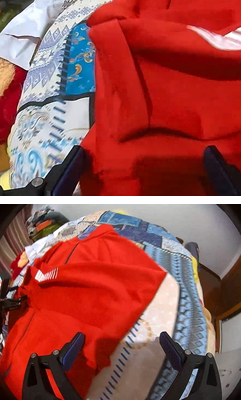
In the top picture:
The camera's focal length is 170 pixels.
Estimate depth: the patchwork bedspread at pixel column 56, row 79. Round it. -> Approx. 18 centimeters.
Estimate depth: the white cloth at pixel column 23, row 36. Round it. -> Approx. 33 centimeters.
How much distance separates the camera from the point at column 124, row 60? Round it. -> Approx. 12 centimeters.
